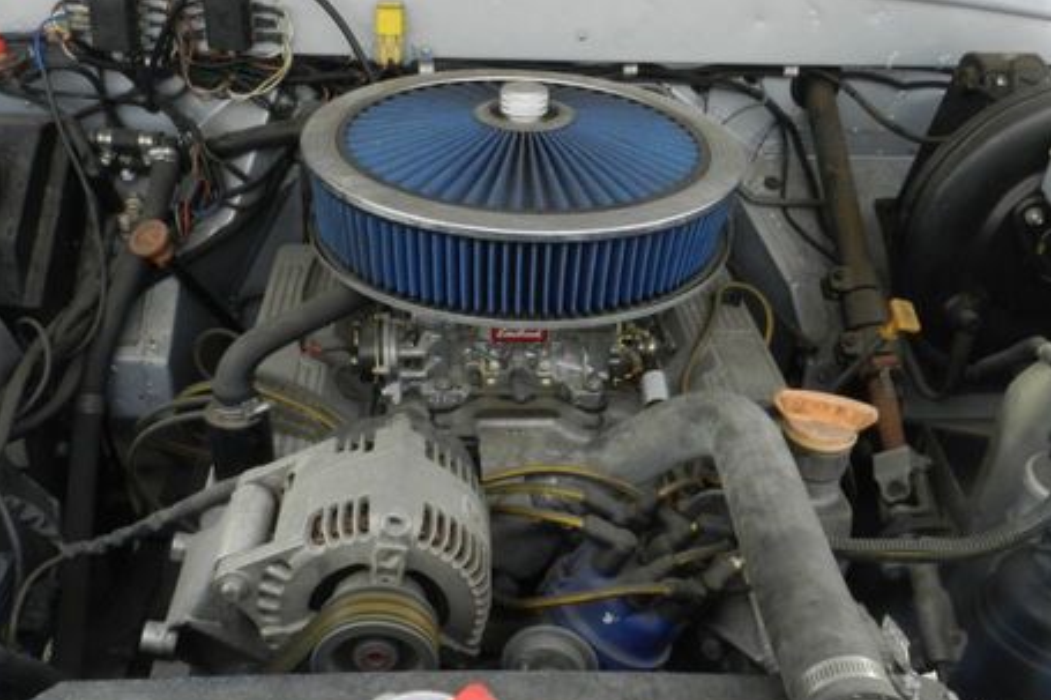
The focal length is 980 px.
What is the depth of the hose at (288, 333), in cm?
78.4
